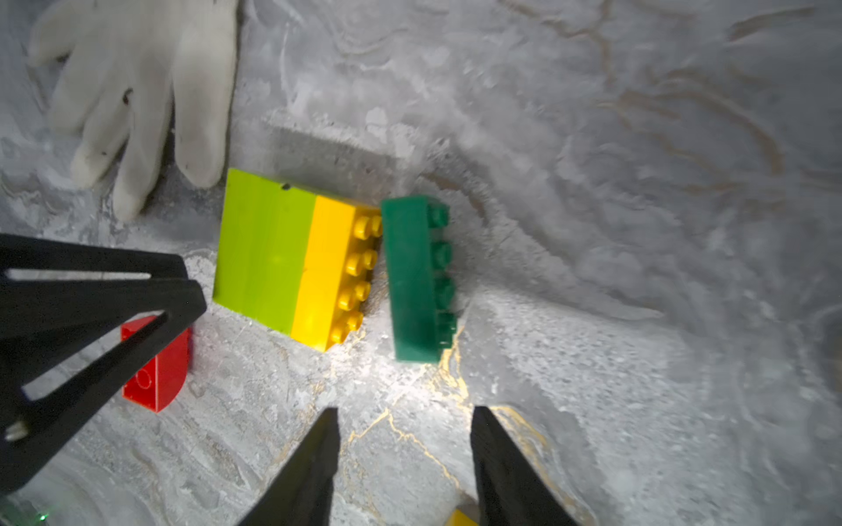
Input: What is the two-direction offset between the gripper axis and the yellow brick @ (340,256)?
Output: Left: 30 mm / up: 32 mm
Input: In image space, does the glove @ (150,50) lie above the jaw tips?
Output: Yes
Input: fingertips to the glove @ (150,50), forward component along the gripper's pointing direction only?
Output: About 136 mm
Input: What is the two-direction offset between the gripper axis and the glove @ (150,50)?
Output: Left: 150 mm / up: 112 mm
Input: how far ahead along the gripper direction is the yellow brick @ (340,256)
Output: About 49 mm
